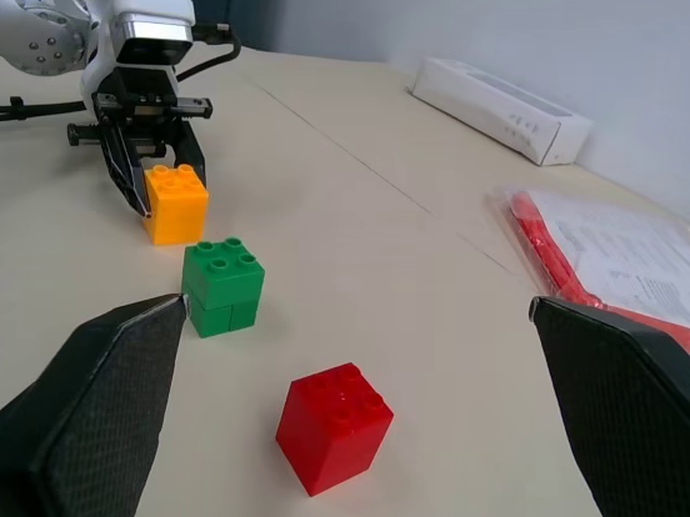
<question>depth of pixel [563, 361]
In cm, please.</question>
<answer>8.9 cm</answer>
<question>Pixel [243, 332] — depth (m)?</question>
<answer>0.263 m</answer>
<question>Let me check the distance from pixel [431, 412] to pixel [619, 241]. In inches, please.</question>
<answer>12.2 in</answer>
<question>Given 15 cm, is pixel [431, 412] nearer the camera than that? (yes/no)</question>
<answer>no</answer>
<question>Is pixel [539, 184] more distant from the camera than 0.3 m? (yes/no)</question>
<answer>yes</answer>
